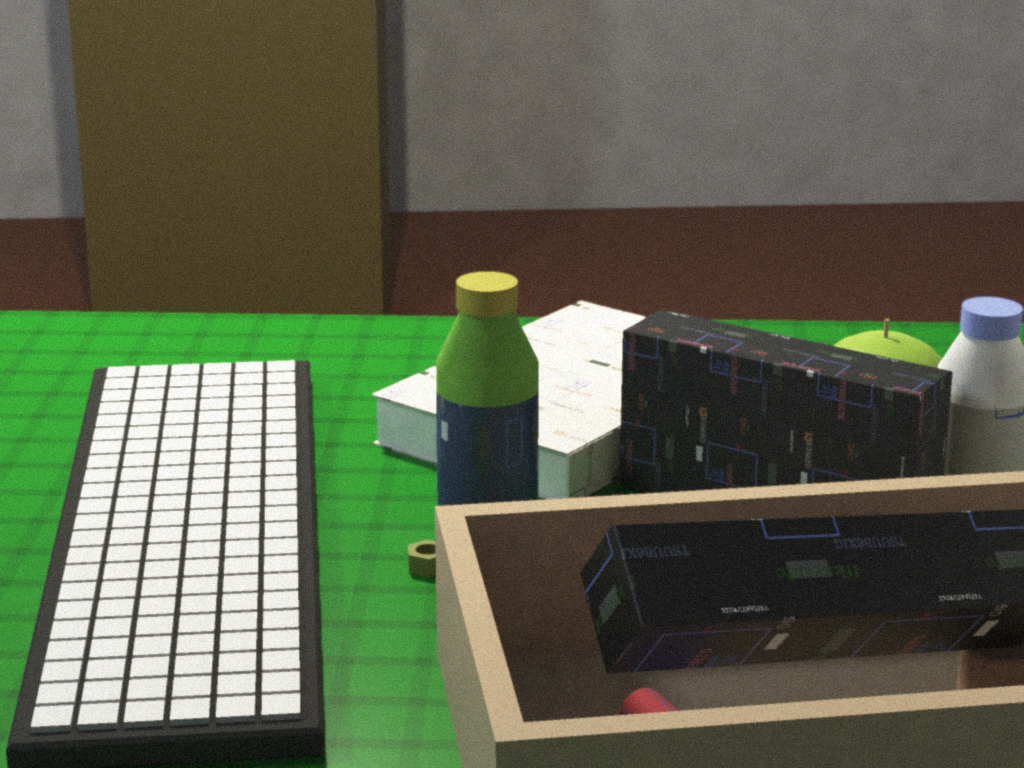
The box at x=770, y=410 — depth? 105.1 cm
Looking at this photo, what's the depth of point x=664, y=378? 108.1 cm
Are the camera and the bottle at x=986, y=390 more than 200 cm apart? No
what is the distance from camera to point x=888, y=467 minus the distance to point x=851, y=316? -220.2 cm
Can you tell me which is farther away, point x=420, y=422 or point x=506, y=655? Point x=420, y=422
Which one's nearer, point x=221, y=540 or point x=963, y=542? Point x=963, y=542
